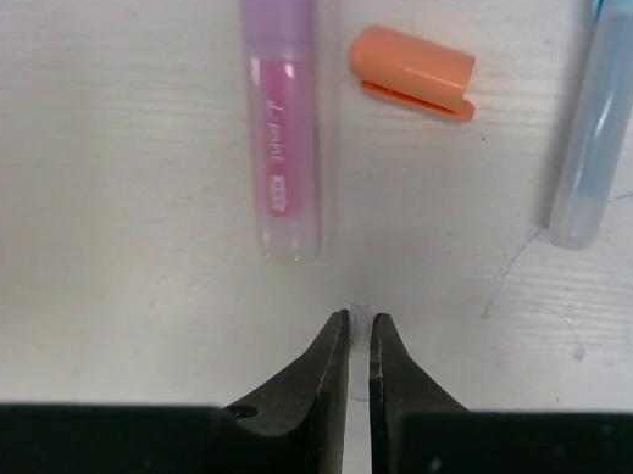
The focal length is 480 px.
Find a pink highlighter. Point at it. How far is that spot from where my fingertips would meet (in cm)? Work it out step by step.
Where the fingertips would meet: pixel (363, 326), depth ≈ 14.9 cm
Pink highlighter: pixel (278, 21), depth ≈ 15.7 cm
Forward = object depth − fingertip depth = 15.7 − 14.9 = 0.8 cm
Right of the fingertips ≈ -2.8 cm
Down from the fingertips ≈ -10.0 cm
Distance = √(forward² + right² + down²) = √(0.8² + (-2.8)² + (-10.0)²) = 10.4 cm
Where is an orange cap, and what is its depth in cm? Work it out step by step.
Position in the image: (400, 67)
Opposite edges: (350, 53), (466, 86)
Size in the image = √((466 − 350)² + (86 − 53)²) = 121 px
Actual size ≈ 4.0 cm
Depth = focal length × actual size ÷ size in the image = 480 × 4.0 ÷ 121 = 15.9 cm
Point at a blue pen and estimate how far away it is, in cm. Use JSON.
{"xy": [628, 3], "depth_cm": 14.2}
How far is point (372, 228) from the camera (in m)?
0.19
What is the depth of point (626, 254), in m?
0.18
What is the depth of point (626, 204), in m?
0.17
